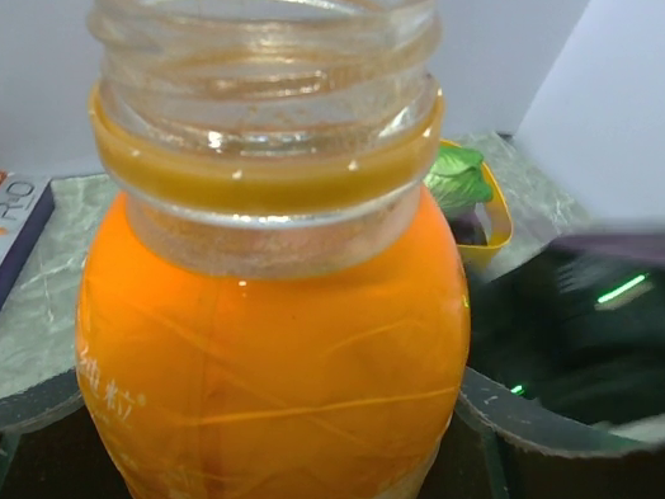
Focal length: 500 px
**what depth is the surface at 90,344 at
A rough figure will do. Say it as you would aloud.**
Sixty-five millimetres

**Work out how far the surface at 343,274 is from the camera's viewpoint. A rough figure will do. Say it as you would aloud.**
Sixty-four millimetres

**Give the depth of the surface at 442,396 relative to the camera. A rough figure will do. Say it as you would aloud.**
Seventy-two millimetres

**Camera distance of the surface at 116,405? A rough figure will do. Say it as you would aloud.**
Sixty-two millimetres

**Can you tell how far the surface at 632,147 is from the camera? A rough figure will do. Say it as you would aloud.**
Eight hundred twenty-nine millimetres

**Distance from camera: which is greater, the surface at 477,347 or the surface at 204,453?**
The surface at 477,347

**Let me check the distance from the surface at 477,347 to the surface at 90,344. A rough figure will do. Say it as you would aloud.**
One hundred seventy-nine millimetres

